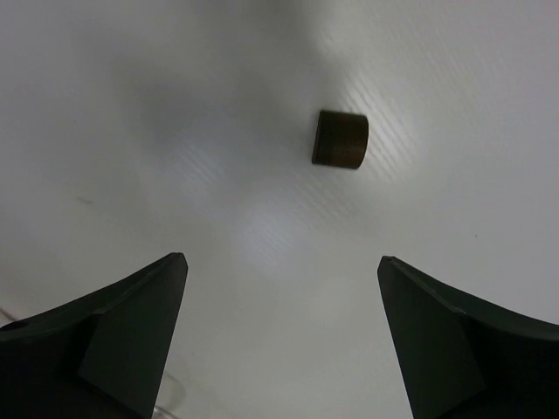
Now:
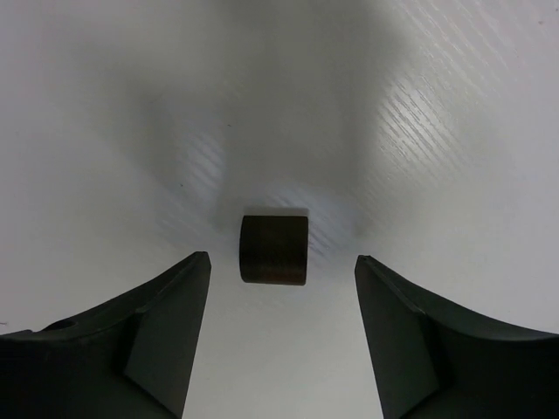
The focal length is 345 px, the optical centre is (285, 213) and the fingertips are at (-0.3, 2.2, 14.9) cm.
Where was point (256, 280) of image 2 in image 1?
[323, 162]
